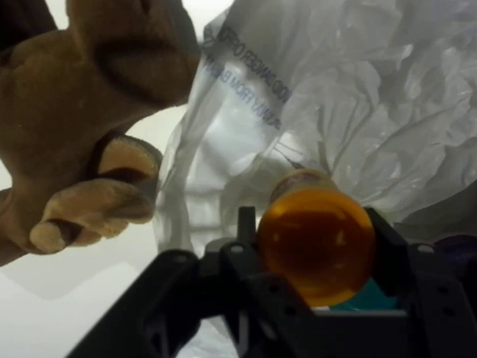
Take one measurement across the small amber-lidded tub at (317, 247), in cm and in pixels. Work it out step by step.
True size ≈ 4.7 cm
Edges: (274, 201), (365, 283)
Apparent size = √((365 − 274)² + (283 − 201)²) = 122 px
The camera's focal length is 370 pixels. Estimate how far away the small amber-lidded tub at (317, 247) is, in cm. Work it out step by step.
Distance = focal length × true size / apparent size = 370 × 4.7 / 122 = 14.3 cm
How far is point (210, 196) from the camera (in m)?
0.177
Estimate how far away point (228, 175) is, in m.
0.172
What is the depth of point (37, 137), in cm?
17.1
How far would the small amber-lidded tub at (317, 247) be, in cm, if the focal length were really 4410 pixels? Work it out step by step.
Distance = focal length × true size / apparent size = 4410 × 4.7 / 122 = 169.9 cm
